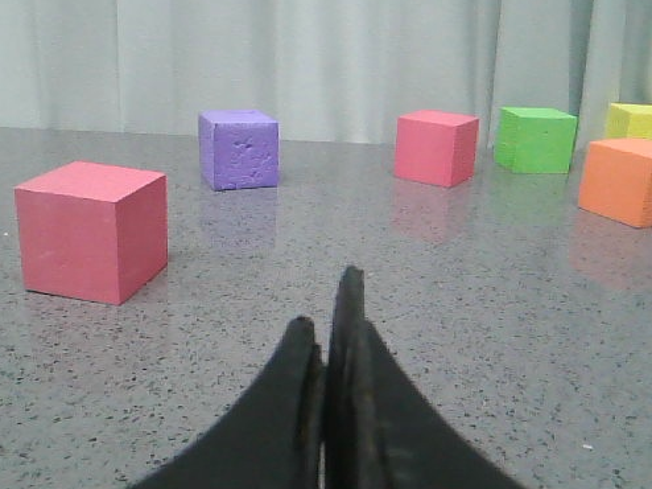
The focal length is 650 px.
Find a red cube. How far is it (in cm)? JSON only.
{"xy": [91, 220], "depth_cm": 34.2}
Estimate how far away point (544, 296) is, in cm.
39.2
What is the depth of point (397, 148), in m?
0.626
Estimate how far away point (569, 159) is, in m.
0.676
